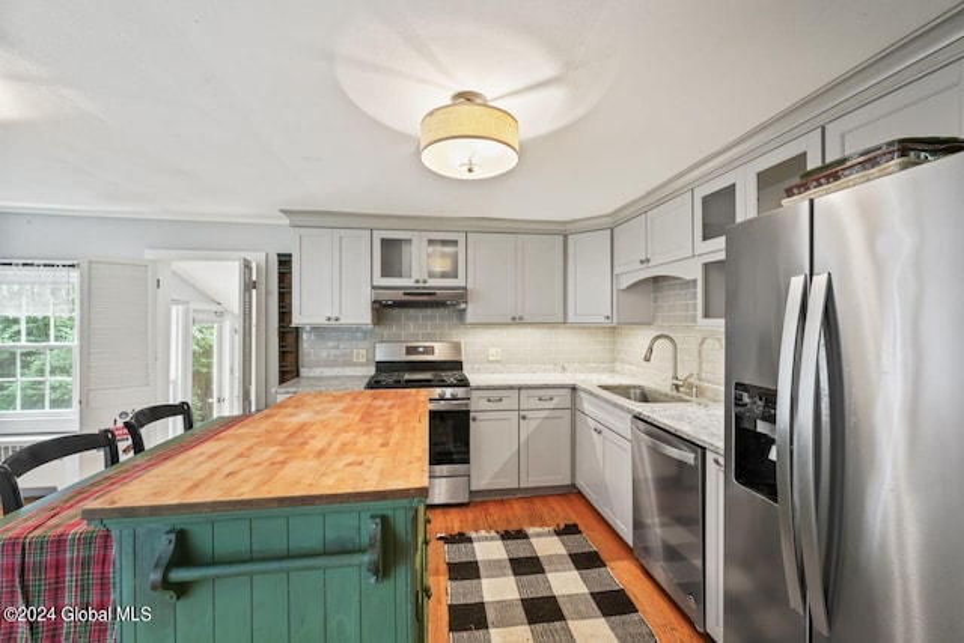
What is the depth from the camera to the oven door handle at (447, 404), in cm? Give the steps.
Edges: (428, 405), (469, 405)
Real span parallel to the image plane ~ 32.2 cm
Span in pixels = 469 - 428 = 41 px
Focal length ~ 390 px
Depth = focal length * real span / span in pixels = 390 * 32.2 / 41 = 306.3 cm
